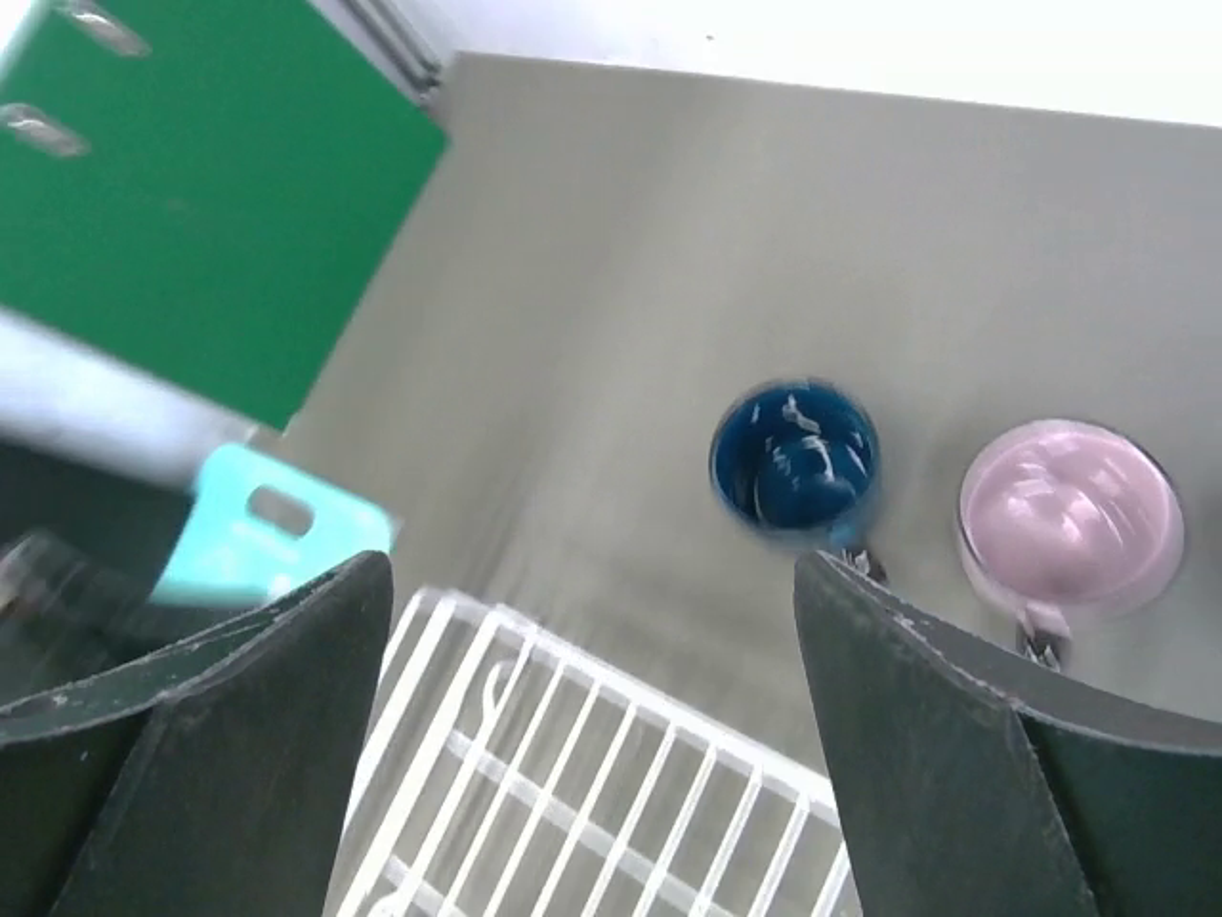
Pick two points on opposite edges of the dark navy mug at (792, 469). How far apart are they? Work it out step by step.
Actual span ≈ 8.9 cm
Edge pixels: (787, 544), (800, 381)
Span in the image = √((800 - 787)² + (544 - 381)²) = 164 px
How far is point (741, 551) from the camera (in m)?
0.48
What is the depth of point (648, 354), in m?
0.55
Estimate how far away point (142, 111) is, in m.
0.51
